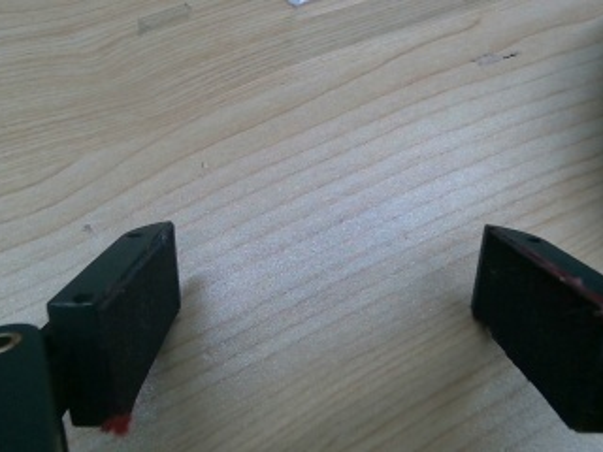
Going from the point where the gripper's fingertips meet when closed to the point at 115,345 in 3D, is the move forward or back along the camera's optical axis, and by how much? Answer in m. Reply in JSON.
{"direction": "back", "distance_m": 0.047}

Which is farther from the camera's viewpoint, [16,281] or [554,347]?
[16,281]

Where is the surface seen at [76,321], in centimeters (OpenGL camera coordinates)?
(-3.5, -1.5, -6.2)

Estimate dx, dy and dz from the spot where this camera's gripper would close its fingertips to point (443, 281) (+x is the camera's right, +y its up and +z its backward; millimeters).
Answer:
(43, -11, -27)

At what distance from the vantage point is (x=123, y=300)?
0.069 metres

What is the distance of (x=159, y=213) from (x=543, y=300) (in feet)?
0.392

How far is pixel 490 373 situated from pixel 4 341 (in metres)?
0.126

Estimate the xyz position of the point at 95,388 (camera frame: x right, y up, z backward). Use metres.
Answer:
(-0.034, -0.027, -0.065)

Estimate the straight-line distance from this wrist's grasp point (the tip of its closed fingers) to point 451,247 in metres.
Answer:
0.058

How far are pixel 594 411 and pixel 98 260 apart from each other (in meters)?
0.094

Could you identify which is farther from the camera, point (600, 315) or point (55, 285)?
point (55, 285)

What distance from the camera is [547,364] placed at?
3.30 inches

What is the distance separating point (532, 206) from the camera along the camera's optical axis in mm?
156

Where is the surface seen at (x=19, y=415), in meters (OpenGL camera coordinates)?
(-0.033, -0.022, -0.046)

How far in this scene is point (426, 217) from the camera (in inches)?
5.97

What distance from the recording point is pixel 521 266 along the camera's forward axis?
0.090 m

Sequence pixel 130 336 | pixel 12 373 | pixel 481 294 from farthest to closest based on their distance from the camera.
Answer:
pixel 481 294 > pixel 130 336 > pixel 12 373

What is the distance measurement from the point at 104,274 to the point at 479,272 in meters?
0.095

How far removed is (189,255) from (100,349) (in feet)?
0.251

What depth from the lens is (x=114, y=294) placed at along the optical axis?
67 mm

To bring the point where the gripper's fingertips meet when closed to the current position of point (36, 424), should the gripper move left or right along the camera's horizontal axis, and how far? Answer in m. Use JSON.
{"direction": "left", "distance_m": 0.035}

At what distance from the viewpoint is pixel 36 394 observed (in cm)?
4.9

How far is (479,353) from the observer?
0.128 meters

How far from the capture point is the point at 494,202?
156 millimetres

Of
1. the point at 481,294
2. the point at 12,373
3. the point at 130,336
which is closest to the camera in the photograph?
the point at 12,373
